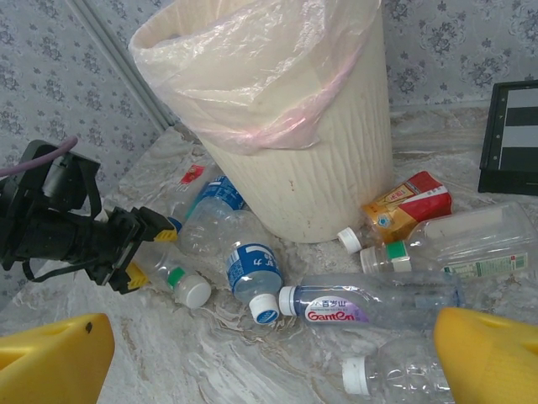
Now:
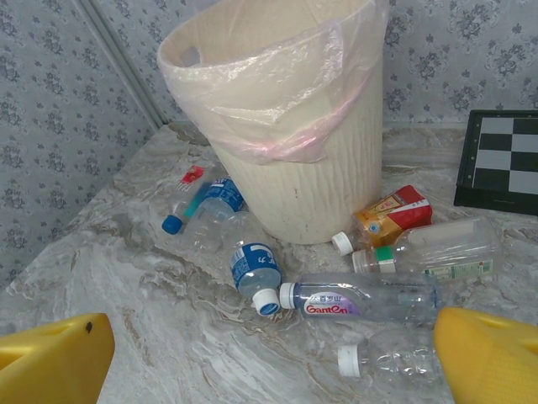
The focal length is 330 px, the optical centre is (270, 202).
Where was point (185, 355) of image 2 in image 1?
[181, 368]
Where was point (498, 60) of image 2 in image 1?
[524, 23]
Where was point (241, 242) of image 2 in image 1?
[237, 244]
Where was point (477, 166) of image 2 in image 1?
[503, 145]
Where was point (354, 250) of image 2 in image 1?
[363, 247]
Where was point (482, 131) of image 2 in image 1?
[508, 106]
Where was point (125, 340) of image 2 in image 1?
[122, 351]
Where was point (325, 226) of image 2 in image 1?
[330, 222]
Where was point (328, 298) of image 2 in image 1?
[331, 303]
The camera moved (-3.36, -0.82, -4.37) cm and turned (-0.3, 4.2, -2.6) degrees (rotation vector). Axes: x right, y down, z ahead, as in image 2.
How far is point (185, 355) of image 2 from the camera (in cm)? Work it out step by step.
Match in image 1: (181, 368)
Lens distortion: small
Without the rotation = (181, 368) rotated by (0.3, -4.2, 2.6) degrees = (147, 365)
Parallax in x = 147 - 185 = -38 px
Pixels from centre = 147 - 270 = -123 px
Depth = (focal length × move right - pixels from centre × move ahead) / parallax = (330 × (-3.36) - (-123) × (-4.37)) / (-38) = (-1108.8 - 537.51) / (-38) = -1646.31 / (-38) = 43.3 cm
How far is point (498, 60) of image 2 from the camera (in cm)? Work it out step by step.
Match in image 1: (524, 23)
Lens distortion: small
Without the rotation = (524, 23) rotated by (0.3, -4.2, 2.6) degrees = (495, 41)
Parallax in y = 41 - 60 = -19 px
Pixels from centre = 41 - 202 = -161 px
Depth = (focal length × move down - pixels from centre × move ahead) / parallax = (330 × (-0.82) - (-161) × (-4.37)) / (-19) = (-270.6 - 703.57) / (-19) = -974.17 / (-19) = 51.3 cm
